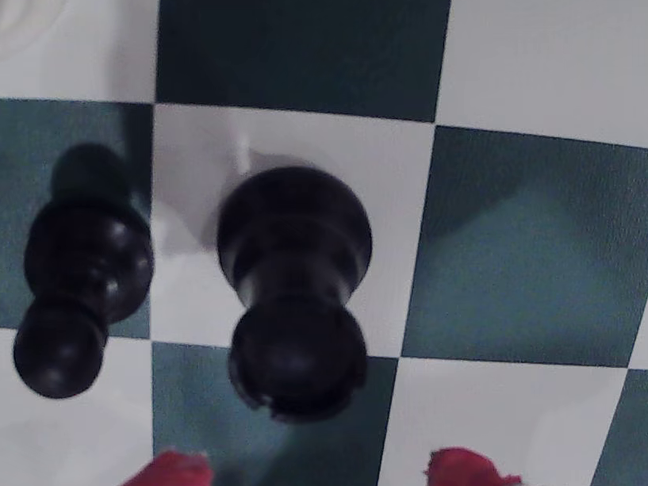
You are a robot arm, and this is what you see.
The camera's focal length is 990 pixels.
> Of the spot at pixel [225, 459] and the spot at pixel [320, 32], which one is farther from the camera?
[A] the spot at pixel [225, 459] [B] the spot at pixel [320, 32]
A
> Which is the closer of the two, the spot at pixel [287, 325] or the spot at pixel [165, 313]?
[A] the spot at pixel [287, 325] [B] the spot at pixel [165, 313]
A
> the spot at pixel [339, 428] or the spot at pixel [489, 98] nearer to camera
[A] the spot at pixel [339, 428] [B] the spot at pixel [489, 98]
B
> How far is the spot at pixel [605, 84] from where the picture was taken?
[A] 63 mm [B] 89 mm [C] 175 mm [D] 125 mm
D
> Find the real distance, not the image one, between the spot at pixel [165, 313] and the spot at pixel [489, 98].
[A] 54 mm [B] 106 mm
A
